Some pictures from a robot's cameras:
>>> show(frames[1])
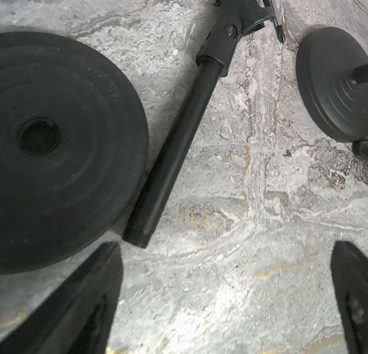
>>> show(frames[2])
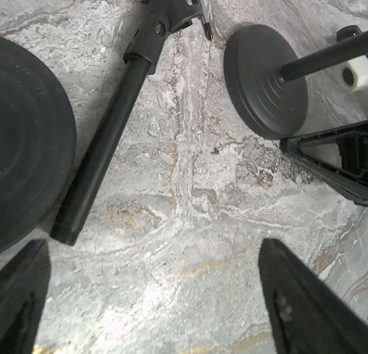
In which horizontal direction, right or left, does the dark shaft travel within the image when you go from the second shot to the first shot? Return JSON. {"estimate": "right"}
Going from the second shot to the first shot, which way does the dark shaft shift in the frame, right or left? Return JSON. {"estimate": "right"}
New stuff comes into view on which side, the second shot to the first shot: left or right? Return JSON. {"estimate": "left"}
